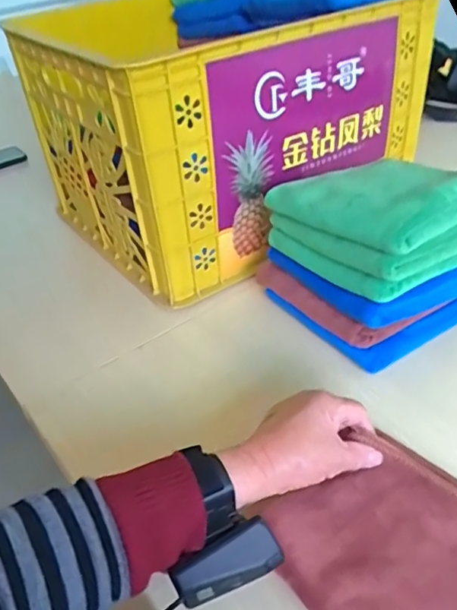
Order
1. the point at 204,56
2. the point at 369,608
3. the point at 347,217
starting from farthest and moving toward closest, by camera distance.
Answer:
the point at 204,56 > the point at 347,217 > the point at 369,608

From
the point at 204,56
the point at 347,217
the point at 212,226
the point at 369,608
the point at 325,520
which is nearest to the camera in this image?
the point at 369,608

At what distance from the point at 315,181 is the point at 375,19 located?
0.263 metres

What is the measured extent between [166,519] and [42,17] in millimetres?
804

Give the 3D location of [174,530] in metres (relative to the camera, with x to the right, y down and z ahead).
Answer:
(-0.035, 0.147, 0.352)

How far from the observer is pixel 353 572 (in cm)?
36.8

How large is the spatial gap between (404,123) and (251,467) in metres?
0.613

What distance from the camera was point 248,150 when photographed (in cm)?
62.2

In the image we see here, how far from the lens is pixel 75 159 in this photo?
0.751 metres

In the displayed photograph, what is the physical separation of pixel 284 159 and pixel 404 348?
0.888 ft

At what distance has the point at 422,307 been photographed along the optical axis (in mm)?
543

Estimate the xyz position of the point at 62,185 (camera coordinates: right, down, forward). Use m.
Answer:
(-0.259, -0.187, 0.849)

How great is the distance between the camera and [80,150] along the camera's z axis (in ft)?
2.368

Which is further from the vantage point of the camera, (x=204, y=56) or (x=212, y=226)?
(x=212, y=226)

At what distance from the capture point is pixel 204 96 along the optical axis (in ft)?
1.847

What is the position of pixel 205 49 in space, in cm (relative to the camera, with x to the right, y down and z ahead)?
(-2.3, -25.8, 54.6)

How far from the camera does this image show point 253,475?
37.3 cm

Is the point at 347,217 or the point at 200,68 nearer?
the point at 347,217

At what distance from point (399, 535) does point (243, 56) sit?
47.9 cm

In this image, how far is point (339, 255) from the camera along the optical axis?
1.750 ft

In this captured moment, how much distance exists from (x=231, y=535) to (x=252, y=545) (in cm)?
1.5

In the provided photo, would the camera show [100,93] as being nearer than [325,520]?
No

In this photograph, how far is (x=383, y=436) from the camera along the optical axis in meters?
0.455
